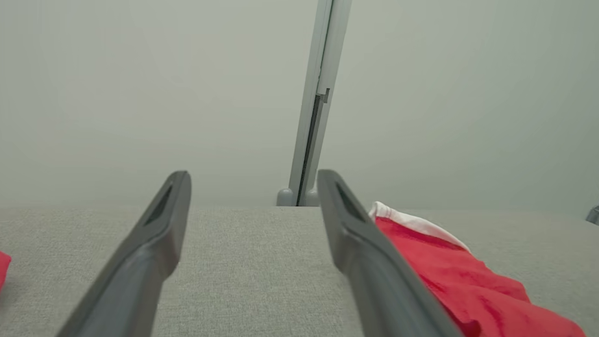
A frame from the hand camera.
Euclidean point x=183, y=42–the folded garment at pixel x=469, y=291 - 24 in.
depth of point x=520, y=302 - 11 in.
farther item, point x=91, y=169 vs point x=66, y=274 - Point x=91, y=169.
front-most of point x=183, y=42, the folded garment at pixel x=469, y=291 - The folded garment at pixel x=469, y=291.
